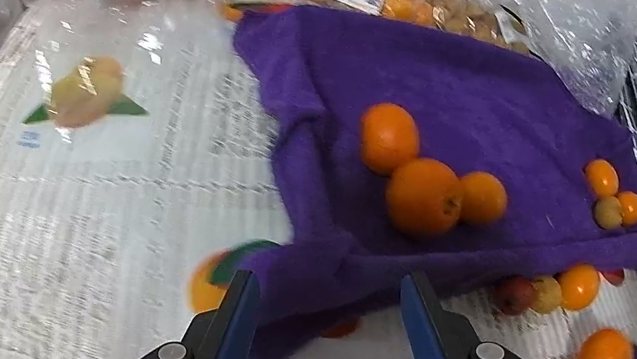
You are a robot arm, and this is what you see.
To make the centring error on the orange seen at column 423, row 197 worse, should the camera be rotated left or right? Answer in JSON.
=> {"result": "left"}
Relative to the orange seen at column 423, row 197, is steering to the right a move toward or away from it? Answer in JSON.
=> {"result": "toward"}
